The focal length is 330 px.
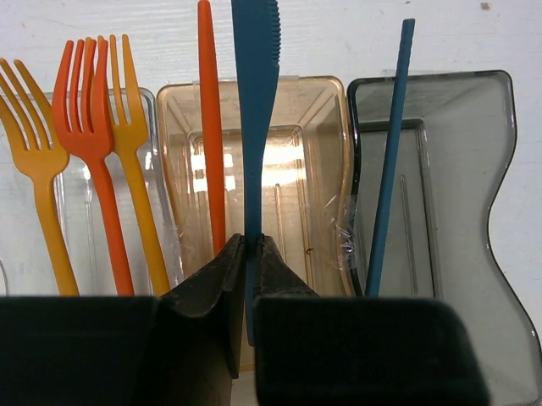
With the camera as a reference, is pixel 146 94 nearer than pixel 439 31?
Yes

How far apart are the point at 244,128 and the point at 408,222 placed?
145 mm

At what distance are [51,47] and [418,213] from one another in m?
0.247

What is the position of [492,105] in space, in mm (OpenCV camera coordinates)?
(110, -49, 159)

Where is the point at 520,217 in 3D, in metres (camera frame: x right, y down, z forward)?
(0.173, 0.008, 0.223)

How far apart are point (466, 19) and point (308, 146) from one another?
0.141m

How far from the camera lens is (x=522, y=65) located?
0.740 feet

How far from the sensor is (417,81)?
149 millimetres

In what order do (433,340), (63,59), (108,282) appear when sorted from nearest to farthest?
(433,340) → (63,59) → (108,282)

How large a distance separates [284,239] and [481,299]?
0.455 feet

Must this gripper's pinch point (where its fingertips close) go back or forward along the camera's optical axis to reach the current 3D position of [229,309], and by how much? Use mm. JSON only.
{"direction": "back", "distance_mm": 69}

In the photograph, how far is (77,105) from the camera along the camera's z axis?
13.1 cm

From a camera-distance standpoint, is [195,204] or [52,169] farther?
[195,204]

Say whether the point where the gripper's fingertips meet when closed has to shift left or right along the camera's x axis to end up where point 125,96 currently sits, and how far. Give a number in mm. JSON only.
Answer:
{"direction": "left", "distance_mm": 51}

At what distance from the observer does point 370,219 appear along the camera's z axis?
0.212 metres

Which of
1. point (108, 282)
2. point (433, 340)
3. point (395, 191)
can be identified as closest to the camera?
point (433, 340)

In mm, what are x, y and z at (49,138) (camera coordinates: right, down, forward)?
(-92, -29, 141)

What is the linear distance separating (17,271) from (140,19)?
166mm

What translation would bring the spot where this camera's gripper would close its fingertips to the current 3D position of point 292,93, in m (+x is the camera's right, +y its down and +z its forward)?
(0.018, -0.069, 0.003)

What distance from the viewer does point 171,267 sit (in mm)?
164

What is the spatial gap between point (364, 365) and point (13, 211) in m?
0.222

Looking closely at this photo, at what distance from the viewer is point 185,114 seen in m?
0.145

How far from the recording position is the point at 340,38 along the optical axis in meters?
0.212

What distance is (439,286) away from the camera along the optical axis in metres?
0.216

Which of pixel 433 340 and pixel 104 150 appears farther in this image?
pixel 104 150

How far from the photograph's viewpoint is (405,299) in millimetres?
35

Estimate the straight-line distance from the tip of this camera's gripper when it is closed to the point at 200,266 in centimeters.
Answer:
3.5
